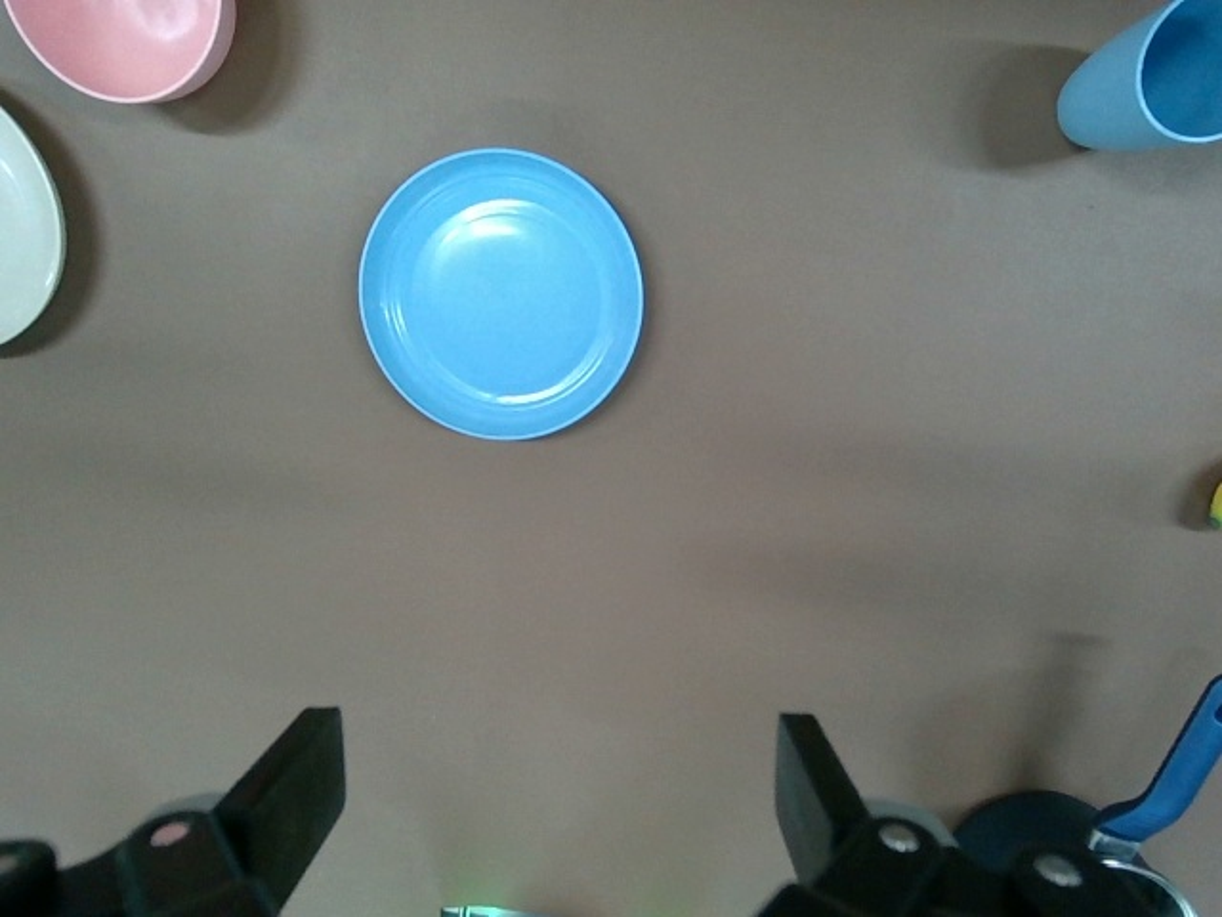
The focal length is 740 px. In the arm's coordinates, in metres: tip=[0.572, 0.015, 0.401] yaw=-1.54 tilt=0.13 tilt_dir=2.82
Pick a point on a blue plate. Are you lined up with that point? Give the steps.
Blue plate: pixel (501, 291)
Where the gripper would land: (619, 415)
Gap right in the image ≈ -0.084 m
Gap up in the image ≈ 0.092 m
Image right, in the arm's axes = (cos(yaw), sin(yaw)) = (cos(-1.54), sin(-1.54)) = (0.031, -1.000)
Image up, in the arm's axes = (-sin(yaw), cos(yaw)) = (1.000, 0.031)
Move = gap right × image right + gap up × image up = -0.084 × (0.031, -1.000) + 0.092 × (1.000, 0.031) = (0.089, 0.087) m
New position = tip + move = (0.572, 0.015) + (0.089, 0.087) = (0.661, 0.102) m
Distance to move = √(0.089² + 0.087²) = 0.124 m
Lined up (within 0.02 m)? 0.124 ≥ 0.02, so no
